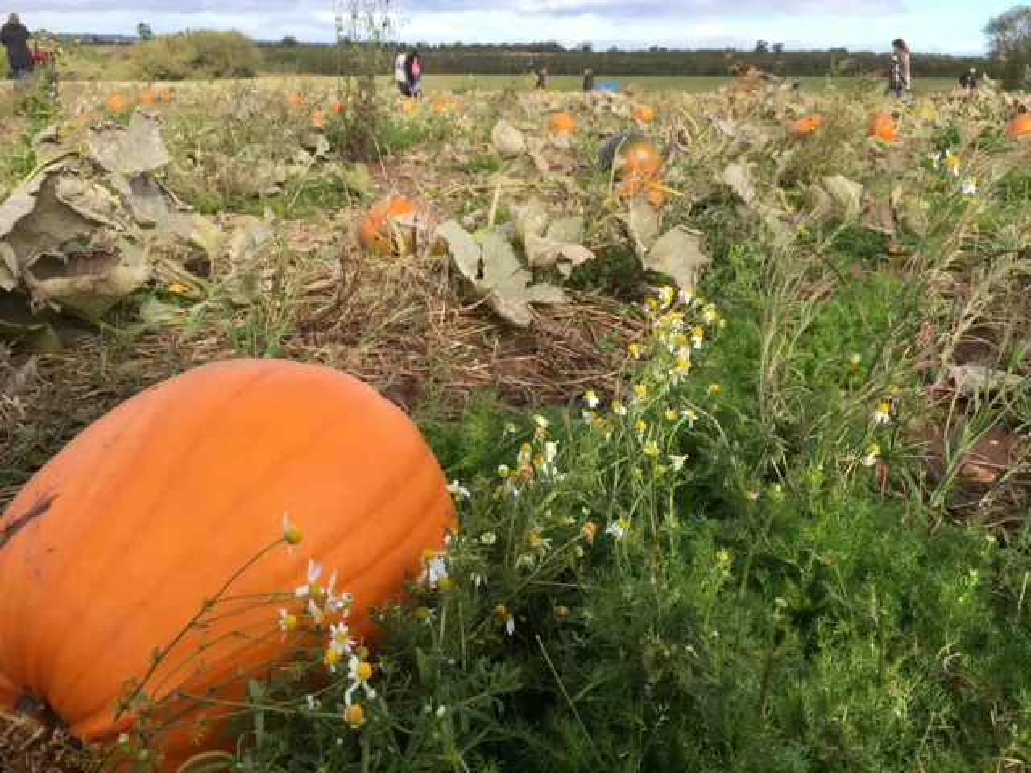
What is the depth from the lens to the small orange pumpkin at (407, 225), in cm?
367.5
